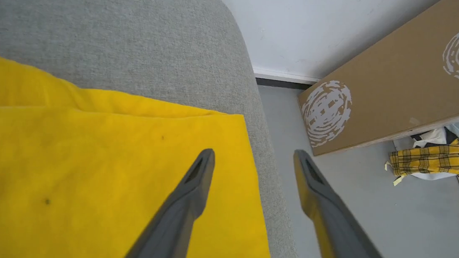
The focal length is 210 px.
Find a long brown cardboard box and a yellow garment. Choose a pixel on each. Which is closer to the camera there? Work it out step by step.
Long brown cardboard box: at (406, 78), depth ~ 48.8 cm
Yellow garment: at (111, 180), depth ~ 11.3 cm
Comparison: 11.3 < 48.8
Closer: yellow garment
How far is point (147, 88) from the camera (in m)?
0.17
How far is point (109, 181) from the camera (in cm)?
11.3
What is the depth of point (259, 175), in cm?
21.2
